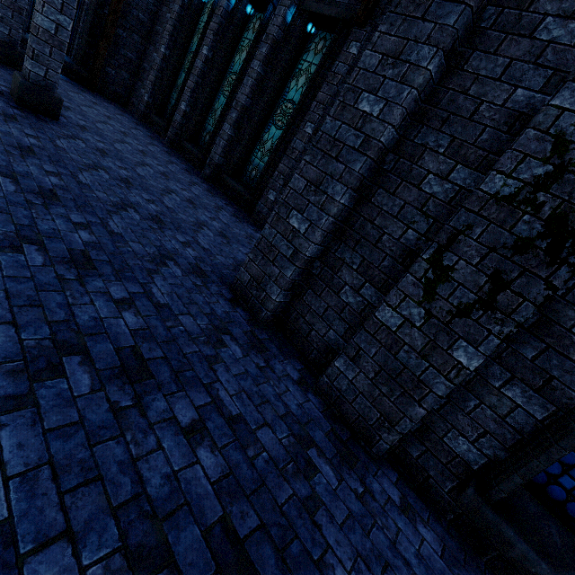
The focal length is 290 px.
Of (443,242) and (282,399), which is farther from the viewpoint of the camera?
(282,399)

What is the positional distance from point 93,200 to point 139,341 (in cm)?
293

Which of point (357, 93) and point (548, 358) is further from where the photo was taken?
point (357, 93)

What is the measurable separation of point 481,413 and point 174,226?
5.10 meters

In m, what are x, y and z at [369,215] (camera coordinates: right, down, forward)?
(0.98, -0.86, 3.41)

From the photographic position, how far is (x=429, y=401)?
272 cm

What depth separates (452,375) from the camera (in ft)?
8.58

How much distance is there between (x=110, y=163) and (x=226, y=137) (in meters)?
4.28

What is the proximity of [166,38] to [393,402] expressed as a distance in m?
15.3

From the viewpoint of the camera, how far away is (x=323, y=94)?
7.21 m

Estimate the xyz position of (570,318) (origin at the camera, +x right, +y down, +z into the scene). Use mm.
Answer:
(2347, 257, 2381)

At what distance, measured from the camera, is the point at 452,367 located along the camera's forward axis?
2617mm

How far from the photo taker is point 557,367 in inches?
95.2

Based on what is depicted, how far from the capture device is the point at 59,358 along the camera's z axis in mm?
2076

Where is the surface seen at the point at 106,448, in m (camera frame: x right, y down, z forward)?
(-1.11, 0.99, 1.77)

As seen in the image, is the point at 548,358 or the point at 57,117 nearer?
the point at 548,358

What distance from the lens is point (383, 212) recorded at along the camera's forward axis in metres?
3.32

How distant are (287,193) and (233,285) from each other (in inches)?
60.9

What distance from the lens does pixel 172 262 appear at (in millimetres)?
4074

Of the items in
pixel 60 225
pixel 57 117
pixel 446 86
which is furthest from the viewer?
pixel 57 117

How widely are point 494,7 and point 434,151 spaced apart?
1353 mm

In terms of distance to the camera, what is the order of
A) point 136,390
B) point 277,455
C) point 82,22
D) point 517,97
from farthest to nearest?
point 82,22 → point 517,97 → point 277,455 → point 136,390

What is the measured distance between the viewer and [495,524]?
2381 mm
